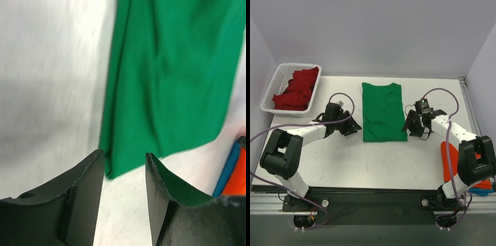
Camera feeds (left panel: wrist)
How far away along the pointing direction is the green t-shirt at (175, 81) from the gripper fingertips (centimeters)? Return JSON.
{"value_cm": 9.4}
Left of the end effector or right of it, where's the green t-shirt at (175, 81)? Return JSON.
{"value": "right"}
